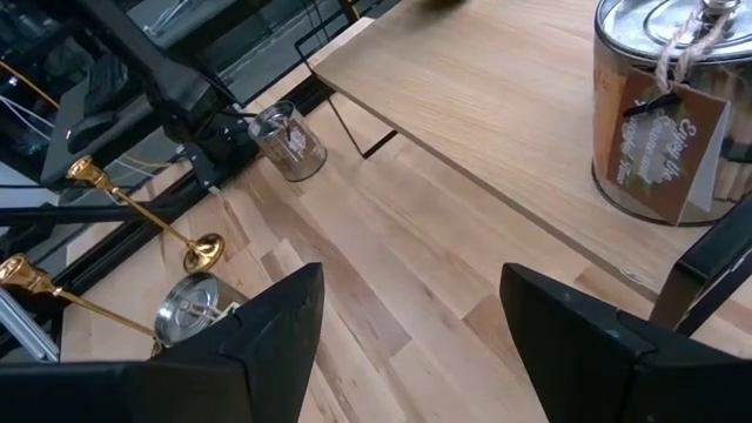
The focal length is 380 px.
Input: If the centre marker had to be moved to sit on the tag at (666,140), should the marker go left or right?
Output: Right
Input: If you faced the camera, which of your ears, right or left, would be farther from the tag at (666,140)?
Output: Right
